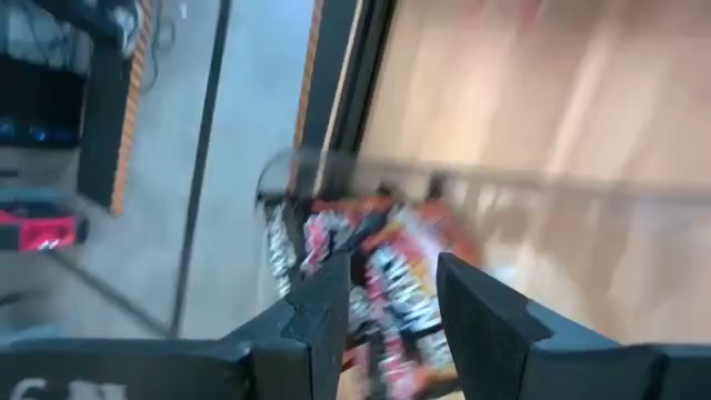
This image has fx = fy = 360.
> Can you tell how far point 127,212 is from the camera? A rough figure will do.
184cm.
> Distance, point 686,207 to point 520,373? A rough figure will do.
Looks like 23cm.
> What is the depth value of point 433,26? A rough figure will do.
It's about 28cm away.
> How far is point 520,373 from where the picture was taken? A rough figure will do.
That's 6cm.
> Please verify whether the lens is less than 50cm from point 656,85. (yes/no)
Yes
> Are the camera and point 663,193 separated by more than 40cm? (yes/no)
No
